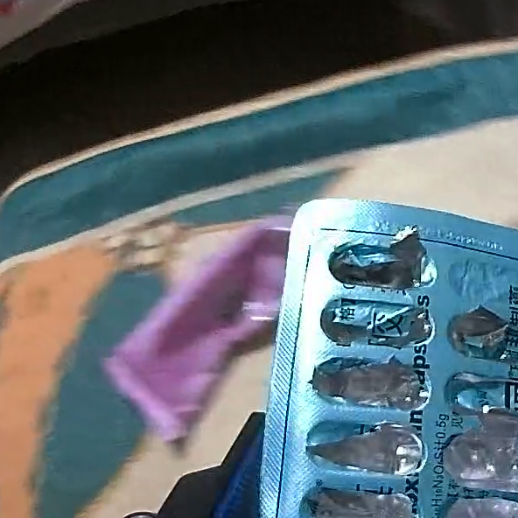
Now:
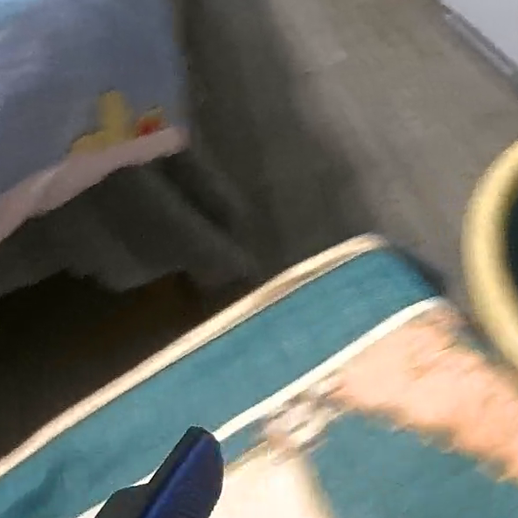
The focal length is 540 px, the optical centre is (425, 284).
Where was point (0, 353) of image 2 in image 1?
[192, 75]
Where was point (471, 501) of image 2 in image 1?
out of view
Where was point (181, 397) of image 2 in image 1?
out of view
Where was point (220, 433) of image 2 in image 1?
out of view
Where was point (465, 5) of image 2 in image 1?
out of view
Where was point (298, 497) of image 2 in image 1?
out of view
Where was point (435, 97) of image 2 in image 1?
out of view
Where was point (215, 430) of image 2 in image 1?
out of view
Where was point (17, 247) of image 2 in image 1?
out of view
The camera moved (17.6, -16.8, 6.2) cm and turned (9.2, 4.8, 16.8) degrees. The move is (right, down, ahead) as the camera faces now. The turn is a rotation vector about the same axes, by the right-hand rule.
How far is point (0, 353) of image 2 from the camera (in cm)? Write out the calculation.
In image 1: (192, 75)
Lens distortion: too large to triangulate
Depth ~ 58.2 cm
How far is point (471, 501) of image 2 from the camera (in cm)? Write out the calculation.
In image 1: out of view, so can't triangulate
Depth ~ 22.8 cm
